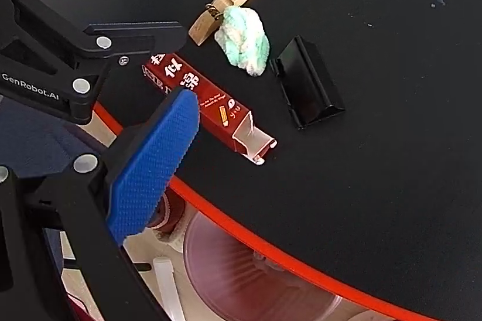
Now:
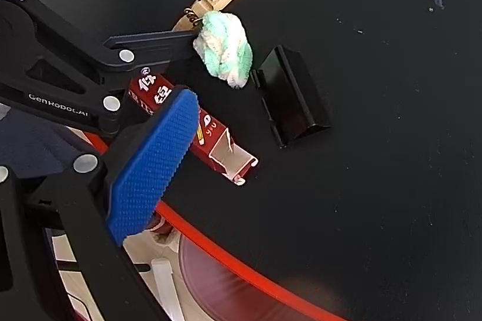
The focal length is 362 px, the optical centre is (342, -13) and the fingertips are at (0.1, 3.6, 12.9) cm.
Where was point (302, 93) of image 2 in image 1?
[320, 79]
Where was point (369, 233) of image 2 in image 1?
[382, 209]
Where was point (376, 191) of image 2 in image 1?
[388, 169]
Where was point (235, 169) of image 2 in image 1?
[255, 150]
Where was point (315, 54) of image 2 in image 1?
[329, 45]
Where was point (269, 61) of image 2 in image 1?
[287, 51]
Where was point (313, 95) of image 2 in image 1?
[328, 81]
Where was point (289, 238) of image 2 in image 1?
[307, 215]
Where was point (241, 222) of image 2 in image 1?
[260, 200]
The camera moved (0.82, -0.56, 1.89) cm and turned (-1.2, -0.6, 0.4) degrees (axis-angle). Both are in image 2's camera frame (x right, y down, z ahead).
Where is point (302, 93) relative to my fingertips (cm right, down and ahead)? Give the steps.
Match in image 1: (320, 79)
Lens distortion: too large to triangulate
Estimated depth ≈ 14.5 cm
Right of the camera ≈ -1.7 cm
Down from the camera ≈ 4.4 cm
Offset = (right, down, depth) − fingertips = (-1.7, 4.4, 14.5) − (0.1, 3.6, 12.9) = (-1.8, 0.8, 1.6) cm
Between the fingers? maybe
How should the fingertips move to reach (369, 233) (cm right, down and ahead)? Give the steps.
Match in image 1: (382, 209)
Lens distortion: too large to triangulate
Estimated depth ≈ 12.4 cm
Right of the camera ≈ 1.1 cm
Down from the camera ≈ 10.2 cm
Offset = (right, down, depth) − fingertips = (1.1, 10.2, 12.4) − (0.1, 3.6, 12.9) = (1.0, 6.6, -0.5) cm
Between the fingers? no
